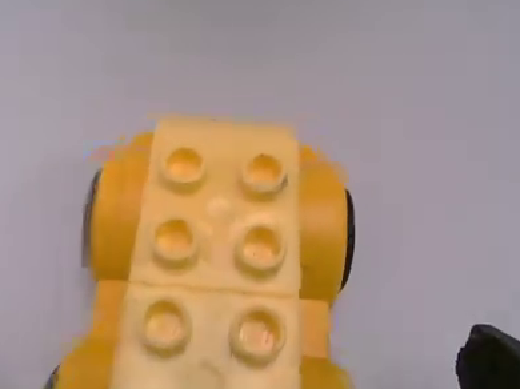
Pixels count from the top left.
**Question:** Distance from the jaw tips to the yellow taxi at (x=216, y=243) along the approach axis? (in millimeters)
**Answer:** In the gripper's forward direction, the gap from the tips to the yellow taxi at (x=216, y=243) measures 13 mm.

